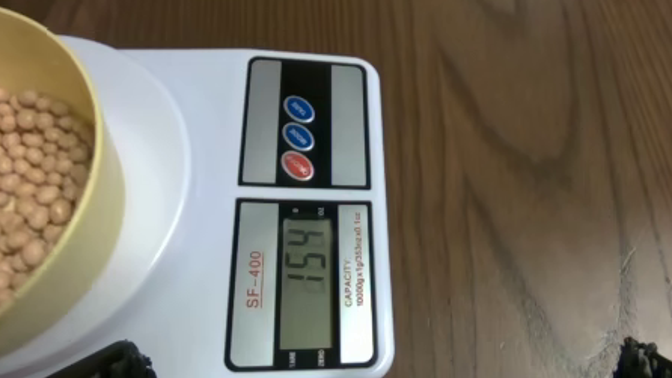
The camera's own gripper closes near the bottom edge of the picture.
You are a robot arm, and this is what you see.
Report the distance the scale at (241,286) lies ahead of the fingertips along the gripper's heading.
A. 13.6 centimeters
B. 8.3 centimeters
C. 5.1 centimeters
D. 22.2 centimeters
B. 8.3 centimeters
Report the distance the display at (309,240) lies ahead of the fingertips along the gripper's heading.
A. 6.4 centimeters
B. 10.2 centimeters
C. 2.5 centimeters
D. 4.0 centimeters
B. 10.2 centimeters
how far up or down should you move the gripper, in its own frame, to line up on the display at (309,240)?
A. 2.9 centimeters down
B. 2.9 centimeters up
A. 2.9 centimeters down
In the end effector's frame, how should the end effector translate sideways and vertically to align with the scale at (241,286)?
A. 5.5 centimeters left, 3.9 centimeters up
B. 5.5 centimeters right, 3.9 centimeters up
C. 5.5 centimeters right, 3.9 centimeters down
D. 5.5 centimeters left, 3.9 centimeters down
D. 5.5 centimeters left, 3.9 centimeters down
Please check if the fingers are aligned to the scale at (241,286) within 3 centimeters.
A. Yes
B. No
B. No
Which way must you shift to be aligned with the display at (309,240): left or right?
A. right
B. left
B. left
